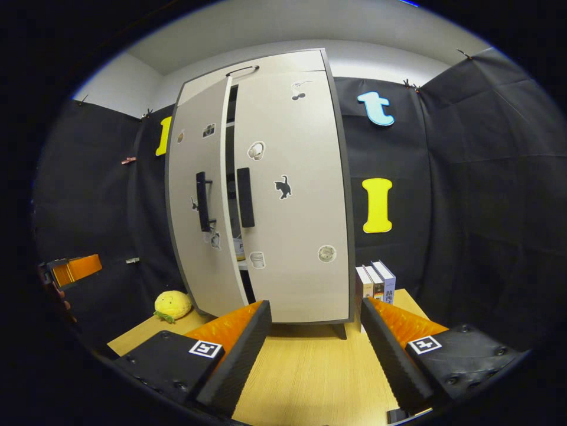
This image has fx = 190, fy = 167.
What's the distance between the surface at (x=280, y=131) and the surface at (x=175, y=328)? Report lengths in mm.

They're about 893 mm apart.

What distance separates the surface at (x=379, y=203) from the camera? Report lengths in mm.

Around 830 mm.

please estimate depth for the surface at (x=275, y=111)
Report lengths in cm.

Roughly 39.6 cm.

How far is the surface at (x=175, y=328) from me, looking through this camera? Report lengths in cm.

Its depth is about 54.3 cm.

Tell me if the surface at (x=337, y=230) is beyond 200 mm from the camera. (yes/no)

Yes

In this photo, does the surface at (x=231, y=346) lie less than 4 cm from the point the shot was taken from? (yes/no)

No

